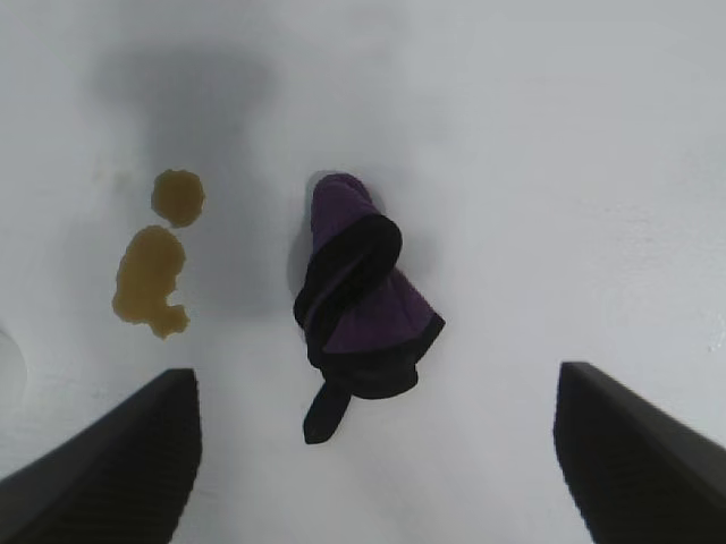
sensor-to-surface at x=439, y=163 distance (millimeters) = 286
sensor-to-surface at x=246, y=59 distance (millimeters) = 306
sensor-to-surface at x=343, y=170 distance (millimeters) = 296
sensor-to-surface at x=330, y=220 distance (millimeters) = 259
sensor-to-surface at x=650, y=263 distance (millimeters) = 268
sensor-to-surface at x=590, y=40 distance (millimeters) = 271
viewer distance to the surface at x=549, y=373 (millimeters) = 278
